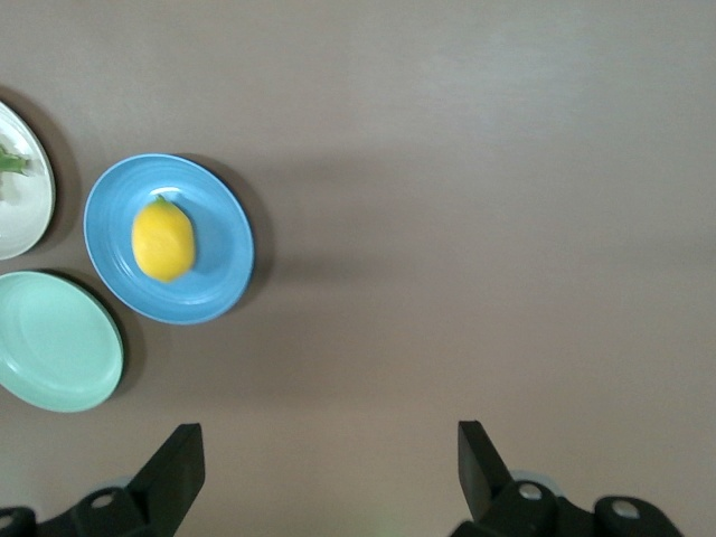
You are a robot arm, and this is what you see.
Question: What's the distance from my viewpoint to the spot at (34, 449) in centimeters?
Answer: 64.9 centimeters

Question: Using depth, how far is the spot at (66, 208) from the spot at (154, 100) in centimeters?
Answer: 18.0 centimeters

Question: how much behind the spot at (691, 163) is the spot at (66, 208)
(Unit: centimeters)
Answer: 8.8 centimeters

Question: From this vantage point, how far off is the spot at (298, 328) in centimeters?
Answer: 53.6 centimeters

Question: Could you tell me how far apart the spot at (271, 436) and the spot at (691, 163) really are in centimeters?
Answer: 58.9 centimeters

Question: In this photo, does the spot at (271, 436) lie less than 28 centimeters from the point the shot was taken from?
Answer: no

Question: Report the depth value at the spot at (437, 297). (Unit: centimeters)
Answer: 50.3 centimeters

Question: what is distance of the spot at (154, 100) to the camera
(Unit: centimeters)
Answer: 46.7 centimeters

